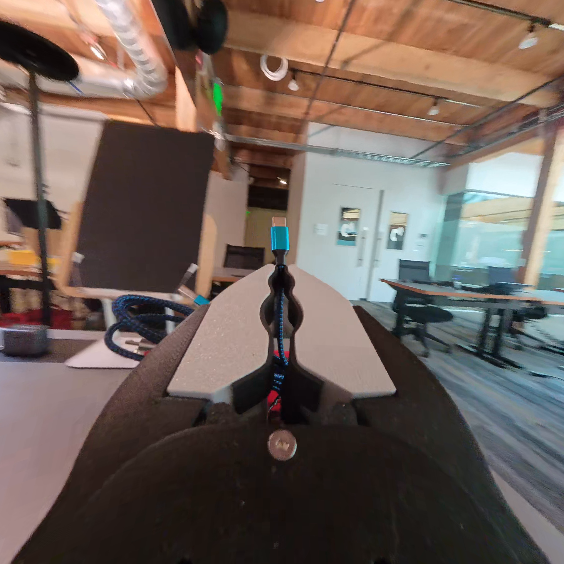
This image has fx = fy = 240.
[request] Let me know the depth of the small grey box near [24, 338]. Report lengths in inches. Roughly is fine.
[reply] The small grey box near [24, 338] sits about 21 inches away.
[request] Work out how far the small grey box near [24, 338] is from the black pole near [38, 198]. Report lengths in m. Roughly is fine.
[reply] About 1.27 meters, straight-line.
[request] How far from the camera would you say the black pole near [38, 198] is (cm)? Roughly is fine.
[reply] Looks like 132 centimeters.
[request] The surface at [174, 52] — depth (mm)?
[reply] Maybe 1758 millimeters.
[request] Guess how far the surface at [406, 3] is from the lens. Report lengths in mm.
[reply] The surface at [406, 3] sits about 2315 millimeters away.
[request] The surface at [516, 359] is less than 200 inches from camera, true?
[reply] yes
